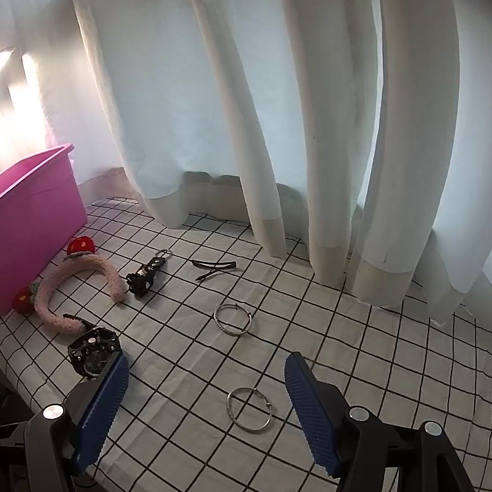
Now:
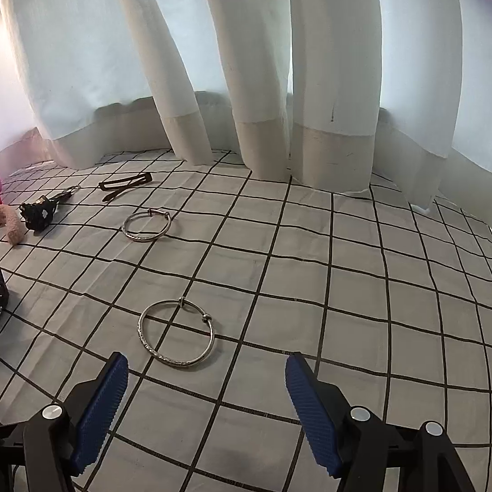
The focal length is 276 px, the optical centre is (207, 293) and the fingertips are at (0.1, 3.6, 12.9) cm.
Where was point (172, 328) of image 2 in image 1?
[247, 406]
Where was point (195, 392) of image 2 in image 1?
[255, 446]
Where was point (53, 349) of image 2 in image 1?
[166, 407]
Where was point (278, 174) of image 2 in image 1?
[334, 280]
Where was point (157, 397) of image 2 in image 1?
[233, 447]
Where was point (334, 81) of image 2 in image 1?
[393, 232]
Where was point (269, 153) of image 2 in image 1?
[330, 269]
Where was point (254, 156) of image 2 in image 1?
[319, 269]
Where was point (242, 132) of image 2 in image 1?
[313, 248]
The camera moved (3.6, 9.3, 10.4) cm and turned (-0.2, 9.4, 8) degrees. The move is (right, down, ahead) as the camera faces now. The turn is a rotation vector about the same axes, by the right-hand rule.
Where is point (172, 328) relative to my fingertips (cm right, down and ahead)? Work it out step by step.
Same point in image 1: (247, 406)
Lens distortion: too large to triangulate
Estimated depth ≈ 17.3 cm
Right of the camera = (x - centre x) · depth / focal length = (172 - 207) · 17.3 / 276 = -2.2 cm
Down from the camera = (y - centre y) · depth / focal length = (328 - 293) · 17.3 / 276 = 2.2 cm
From the fingertips = (right, down, depth) - fingertips = (-2.2, 2.2, 17.3) - (0.1, 3.6, 12.9) = (-2.3, -1.4, 4.4) cm
Between the fingers? no
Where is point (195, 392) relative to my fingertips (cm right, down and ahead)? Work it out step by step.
Same point in image 1: (255, 446)
Lens distortion: too large to triangulate
Estimated depth ≈ 14.5 cm
Right of the camera ≈ -0.7 cm
Down from the camera ≈ 5.4 cm
From the fingertips = (right, down, depth) - fingertips = (-0.7, 5.4, 14.5) - (0.1, 3.6, 12.9) = (-0.8, 1.8, 1.6) cm
Between the fingers? no
